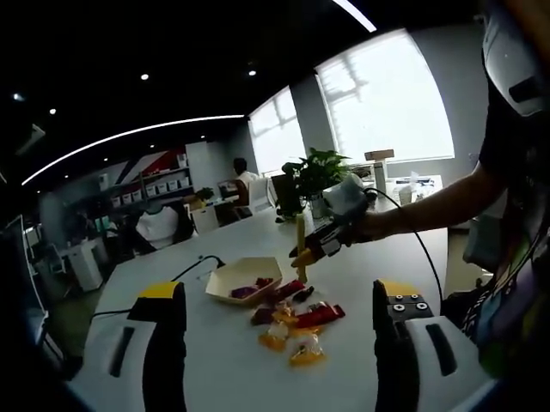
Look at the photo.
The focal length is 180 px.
Which of the two, the potted plant at pixel (314, 172) or the packets at pixel (292, 322), is further from the camera? Return JSON. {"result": "potted plant"}
Tell me the distance from the viewpoint to the container at pixel (245, 279). Use m. Return JSON. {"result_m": 0.463}
Guess how far the spot at (330, 135) is from the lens. Use m. Return JSON. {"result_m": 2.550}
Which one is closer to the lens, the spot at (267, 170) or the spot at (231, 204), in this image? Return JSON. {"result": "spot at (231, 204)"}
